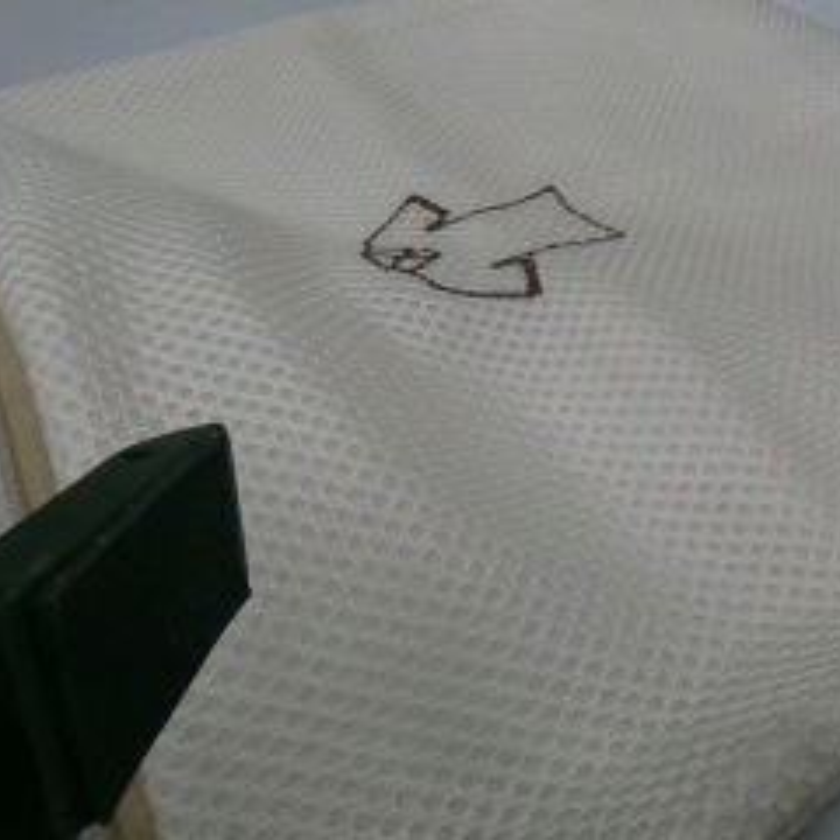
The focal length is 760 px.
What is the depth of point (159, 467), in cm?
7.9
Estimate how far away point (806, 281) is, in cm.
20.2
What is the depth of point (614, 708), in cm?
12.9
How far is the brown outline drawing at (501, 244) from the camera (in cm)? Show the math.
Real size ≈ 6.9 cm
Opposite edges: (362, 255), (620, 235)
Size in pixels = √((620 − 362)² + (255 − 235)²) = 259 px
Depth = focal length × real size ÷ size in pixels = 760 × 6.9 ÷ 259 = 20.2 cm
